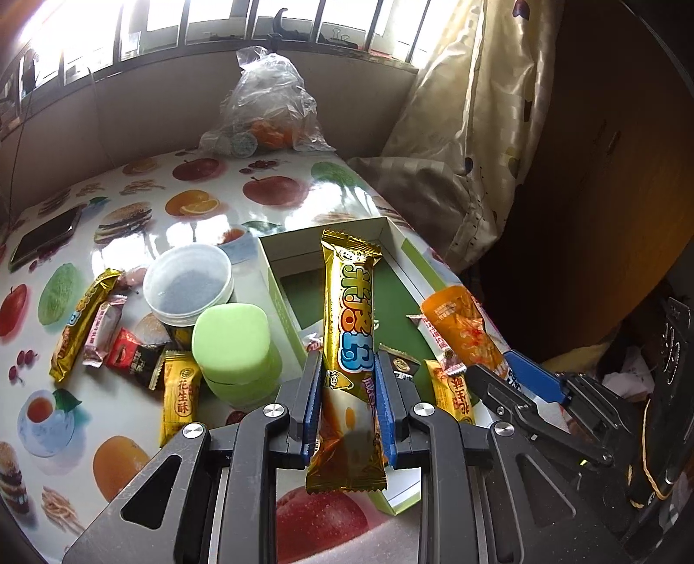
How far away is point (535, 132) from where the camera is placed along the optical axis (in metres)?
0.414

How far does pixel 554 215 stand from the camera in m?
0.594

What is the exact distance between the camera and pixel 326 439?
94 mm

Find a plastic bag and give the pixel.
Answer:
(263, 112)

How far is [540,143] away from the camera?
0.484 metres

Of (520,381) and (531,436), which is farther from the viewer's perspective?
(520,381)

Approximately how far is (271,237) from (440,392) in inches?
7.86

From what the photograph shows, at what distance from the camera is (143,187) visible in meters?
0.309

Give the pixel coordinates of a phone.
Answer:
[43, 235]

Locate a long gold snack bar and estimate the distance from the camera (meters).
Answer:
(350, 312), 0.121 meters

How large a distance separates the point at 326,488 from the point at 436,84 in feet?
2.549

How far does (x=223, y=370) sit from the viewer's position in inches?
5.09

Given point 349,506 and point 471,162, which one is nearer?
point 349,506

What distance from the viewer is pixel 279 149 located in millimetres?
432

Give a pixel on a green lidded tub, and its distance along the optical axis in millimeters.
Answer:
[235,342], 139 millimeters

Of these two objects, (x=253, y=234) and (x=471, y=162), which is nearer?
(x=253, y=234)

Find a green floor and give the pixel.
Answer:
(299,295)

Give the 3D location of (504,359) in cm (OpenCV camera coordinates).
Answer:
(11.3, 4.8, 16.1)

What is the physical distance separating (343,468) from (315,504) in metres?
0.095

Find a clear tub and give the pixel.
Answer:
(189, 289)

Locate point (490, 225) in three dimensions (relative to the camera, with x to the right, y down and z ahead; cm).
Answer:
(34.9, -15.7, 55.9)

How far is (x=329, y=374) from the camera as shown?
0.108m

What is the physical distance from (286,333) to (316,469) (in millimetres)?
135
